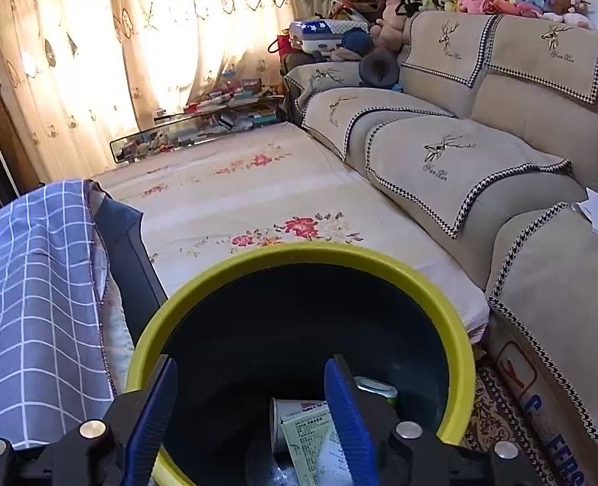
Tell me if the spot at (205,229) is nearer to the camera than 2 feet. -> No
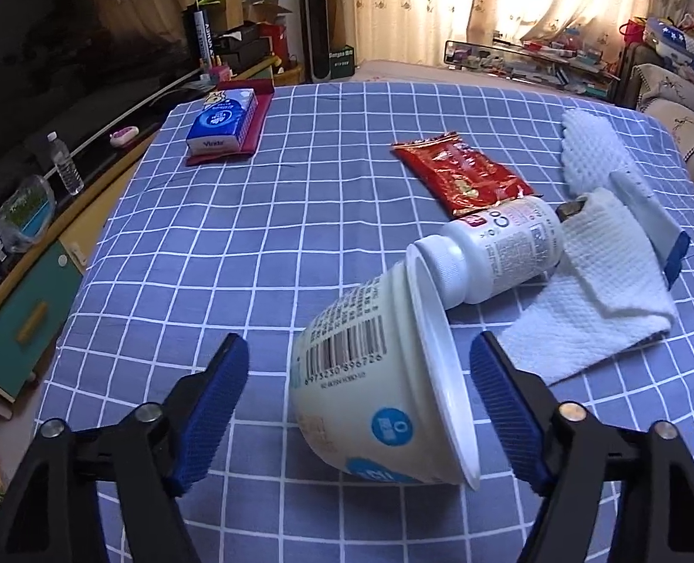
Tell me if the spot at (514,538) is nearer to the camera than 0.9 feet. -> Yes
